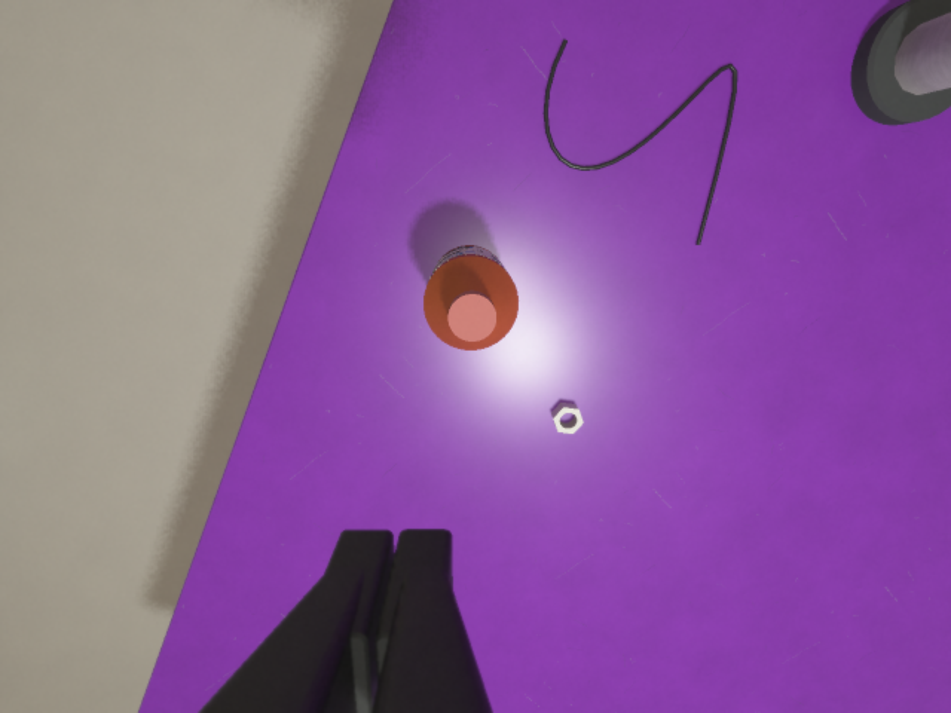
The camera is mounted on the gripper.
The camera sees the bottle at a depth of thirty centimetres.
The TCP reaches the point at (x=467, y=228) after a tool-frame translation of one centimetre right, six centimetres up and thirty-six centimetres forward.
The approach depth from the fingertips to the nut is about thirty-six centimetres.
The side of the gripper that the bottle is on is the right.
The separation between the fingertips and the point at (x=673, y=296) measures forty-two centimetres.
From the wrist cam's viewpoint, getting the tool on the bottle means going up.
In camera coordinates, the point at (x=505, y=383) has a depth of forty-seven centimetres.
